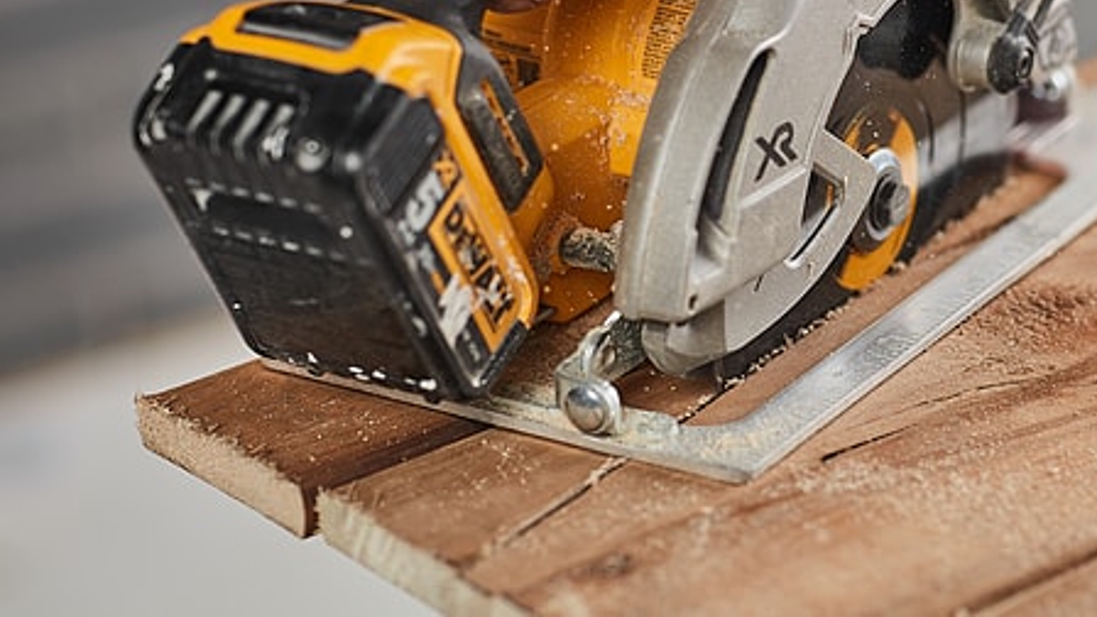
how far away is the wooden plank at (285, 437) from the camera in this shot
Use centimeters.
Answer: approximately 113 cm
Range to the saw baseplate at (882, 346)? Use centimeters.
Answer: approximately 117 cm
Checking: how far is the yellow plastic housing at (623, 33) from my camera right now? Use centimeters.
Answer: approximately 116 cm
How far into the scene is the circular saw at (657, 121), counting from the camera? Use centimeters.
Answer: approximately 110 cm
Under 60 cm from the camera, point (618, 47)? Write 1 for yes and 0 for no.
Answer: 0
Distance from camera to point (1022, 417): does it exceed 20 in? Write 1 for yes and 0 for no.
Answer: 1
